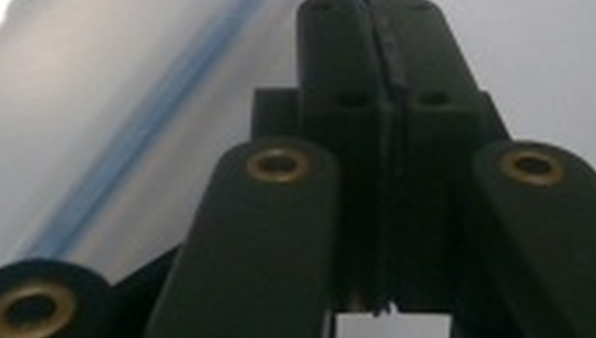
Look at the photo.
Of the pair the spot at (266, 304) and the spot at (406, 148), the one farther out is the spot at (406, 148).
Going straight from the spot at (514, 263) to the spot at (102, 95) covers one hundred twenty-three millimetres.
Along the camera's viewing axis, the spot at (102, 95) is one hundred seventy-one millimetres out.
From where the picture was taken, the spot at (270, 270) is about sixty-six millimetres away.
